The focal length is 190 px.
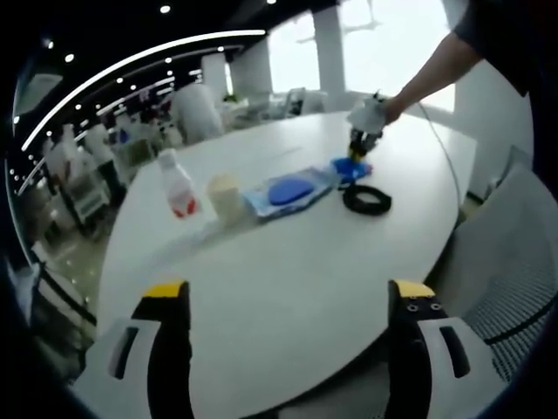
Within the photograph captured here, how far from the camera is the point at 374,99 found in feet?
1.01

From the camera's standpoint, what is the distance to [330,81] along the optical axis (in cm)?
254.0

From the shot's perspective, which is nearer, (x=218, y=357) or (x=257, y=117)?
(x=218, y=357)

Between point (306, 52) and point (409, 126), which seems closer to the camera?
point (409, 126)

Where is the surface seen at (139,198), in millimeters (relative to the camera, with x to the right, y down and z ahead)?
(-523, -26, 506)

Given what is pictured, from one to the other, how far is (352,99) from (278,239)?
2.89m

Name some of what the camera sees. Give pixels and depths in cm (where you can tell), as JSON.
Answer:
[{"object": "grey mesh chair", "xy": [514, 253]}, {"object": "pale cup", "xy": [224, 197], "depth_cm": 31.4}, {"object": "red label", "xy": [189, 208], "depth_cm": 28.3}, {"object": "blue tissue pack", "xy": [348, 169], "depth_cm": 45.4}, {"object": "coiled black cable", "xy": [366, 200]}, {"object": "white oval table", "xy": [288, 288], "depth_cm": 23.6}]

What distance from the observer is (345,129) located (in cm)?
88.5

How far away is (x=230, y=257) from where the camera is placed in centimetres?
29.0

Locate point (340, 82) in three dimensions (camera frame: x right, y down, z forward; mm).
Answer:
(880, -1991, 2412)

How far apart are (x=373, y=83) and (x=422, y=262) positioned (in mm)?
2718

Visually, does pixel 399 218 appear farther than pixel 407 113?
No

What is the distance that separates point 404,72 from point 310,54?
6.239 ft

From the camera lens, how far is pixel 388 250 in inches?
10.37

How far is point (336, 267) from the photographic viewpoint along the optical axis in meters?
0.26

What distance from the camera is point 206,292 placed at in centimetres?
23.5

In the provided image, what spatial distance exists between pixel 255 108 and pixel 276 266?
3.07 m

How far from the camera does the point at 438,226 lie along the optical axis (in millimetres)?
278
